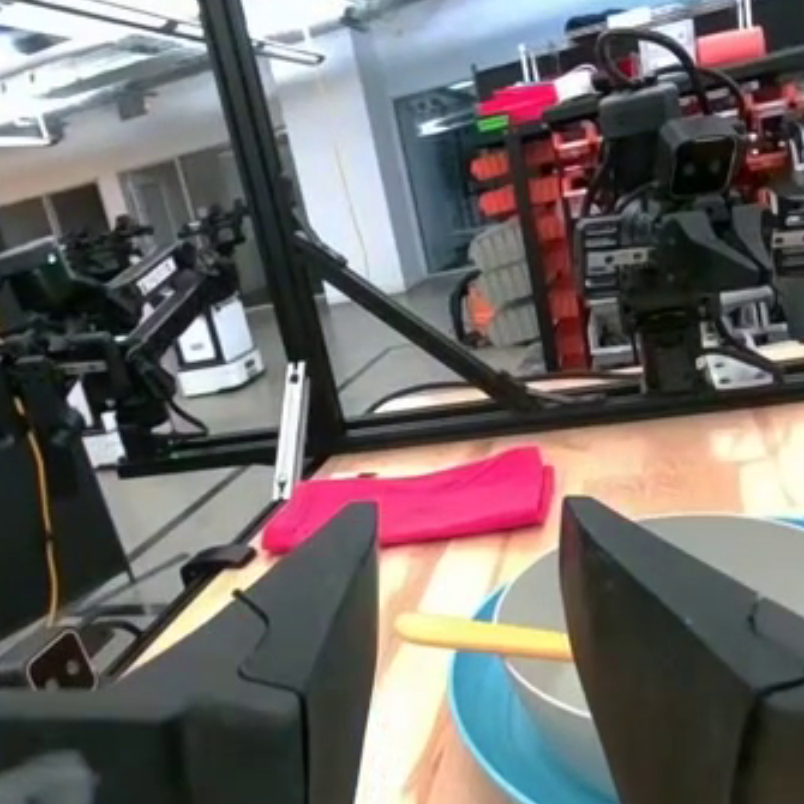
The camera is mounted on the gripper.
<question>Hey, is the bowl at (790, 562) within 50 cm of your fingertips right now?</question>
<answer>Yes.</answer>
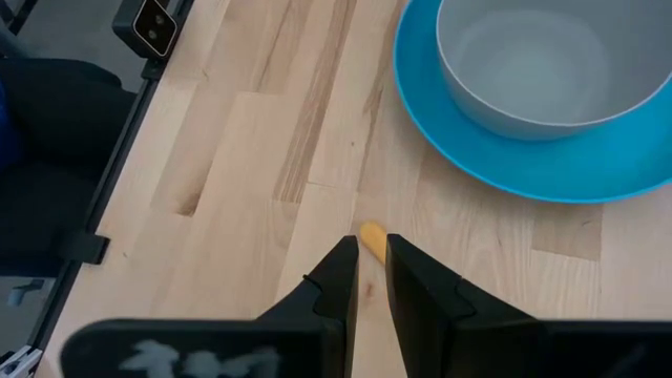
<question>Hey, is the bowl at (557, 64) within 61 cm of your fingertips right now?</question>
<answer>Yes.</answer>
